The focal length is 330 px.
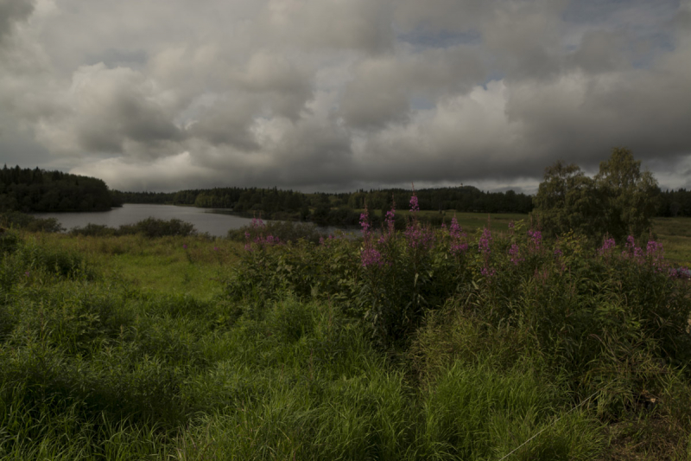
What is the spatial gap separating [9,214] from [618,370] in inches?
1343

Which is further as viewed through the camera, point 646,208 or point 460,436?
point 646,208

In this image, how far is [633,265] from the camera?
408cm

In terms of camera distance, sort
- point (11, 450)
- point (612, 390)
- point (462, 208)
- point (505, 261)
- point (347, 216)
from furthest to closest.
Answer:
point (462, 208) → point (347, 216) → point (505, 261) → point (612, 390) → point (11, 450)

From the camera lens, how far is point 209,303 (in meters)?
6.48

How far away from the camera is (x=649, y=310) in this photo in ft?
12.5

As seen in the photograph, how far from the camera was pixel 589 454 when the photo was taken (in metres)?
2.40

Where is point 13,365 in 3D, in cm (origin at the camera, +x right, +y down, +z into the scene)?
(-264, 107, 260)

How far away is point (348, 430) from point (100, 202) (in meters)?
88.2

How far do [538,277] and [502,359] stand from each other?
100 cm

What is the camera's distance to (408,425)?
2.63 meters

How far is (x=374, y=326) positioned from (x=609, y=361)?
100 inches

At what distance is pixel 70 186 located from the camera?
6669 centimetres

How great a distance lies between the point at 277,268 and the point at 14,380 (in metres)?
3.74

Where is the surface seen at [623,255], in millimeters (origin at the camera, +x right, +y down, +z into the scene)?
(3804, 343, 4465)

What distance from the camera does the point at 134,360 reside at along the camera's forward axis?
361cm

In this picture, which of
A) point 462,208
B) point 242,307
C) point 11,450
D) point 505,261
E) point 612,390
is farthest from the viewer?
point 462,208

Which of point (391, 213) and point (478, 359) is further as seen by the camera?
point (391, 213)

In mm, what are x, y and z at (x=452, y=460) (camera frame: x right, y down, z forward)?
(813, 1751, 2484)

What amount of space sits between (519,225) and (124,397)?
6.59m

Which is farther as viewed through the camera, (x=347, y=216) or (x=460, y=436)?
(x=347, y=216)

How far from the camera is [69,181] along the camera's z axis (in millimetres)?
74375

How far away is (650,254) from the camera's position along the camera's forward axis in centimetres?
416
